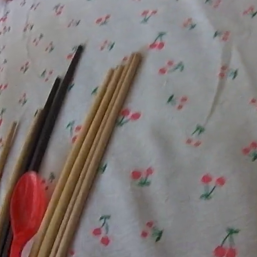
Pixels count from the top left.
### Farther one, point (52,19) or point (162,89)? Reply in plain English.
That would be point (52,19).

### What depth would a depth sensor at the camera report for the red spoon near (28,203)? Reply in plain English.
Roughly 0.196 m from the viewpoint.

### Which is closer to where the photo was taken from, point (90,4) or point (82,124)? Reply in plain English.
Closer: point (82,124)

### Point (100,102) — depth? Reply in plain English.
Maybe 0.220 m.

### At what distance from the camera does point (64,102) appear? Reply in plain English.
The camera is 0.238 m from point (64,102).

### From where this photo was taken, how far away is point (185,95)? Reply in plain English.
Depth: 0.198 m.

